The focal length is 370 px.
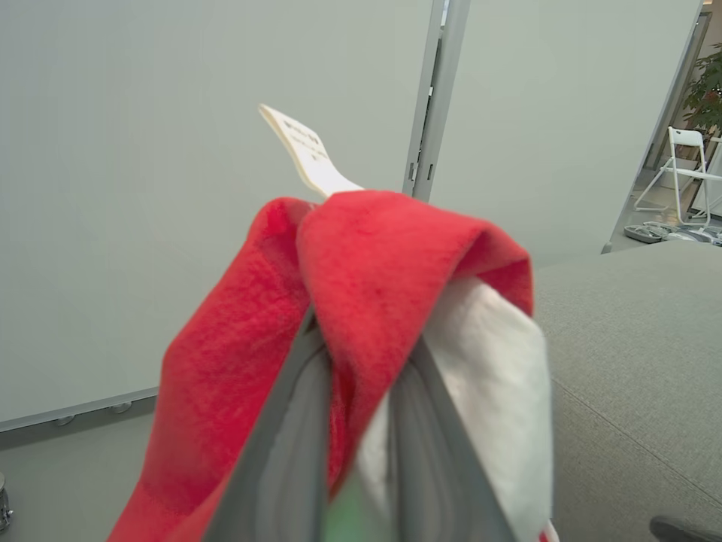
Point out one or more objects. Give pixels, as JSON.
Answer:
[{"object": "red fabric", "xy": [377, 256]}]

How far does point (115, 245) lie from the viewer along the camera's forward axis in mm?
578

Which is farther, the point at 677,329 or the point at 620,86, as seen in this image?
the point at 620,86

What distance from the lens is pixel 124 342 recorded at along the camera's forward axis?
64.4 cm

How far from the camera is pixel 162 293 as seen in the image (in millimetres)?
645

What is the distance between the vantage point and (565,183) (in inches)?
43.28

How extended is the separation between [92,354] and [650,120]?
164.7 cm

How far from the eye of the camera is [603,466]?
1.294 feet

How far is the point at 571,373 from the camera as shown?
461mm

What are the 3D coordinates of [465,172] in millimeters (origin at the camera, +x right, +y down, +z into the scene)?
(251, -235, 898)

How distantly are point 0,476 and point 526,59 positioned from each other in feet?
4.17

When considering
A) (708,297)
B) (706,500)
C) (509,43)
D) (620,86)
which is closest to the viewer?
(706,500)

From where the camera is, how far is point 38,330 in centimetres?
56.5

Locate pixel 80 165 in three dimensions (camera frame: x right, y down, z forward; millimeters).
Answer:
(-407, -154, 512)

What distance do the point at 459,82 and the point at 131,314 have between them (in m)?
0.79

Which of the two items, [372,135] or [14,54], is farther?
[372,135]

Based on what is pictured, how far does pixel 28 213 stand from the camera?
503 millimetres

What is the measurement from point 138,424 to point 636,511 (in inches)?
32.18
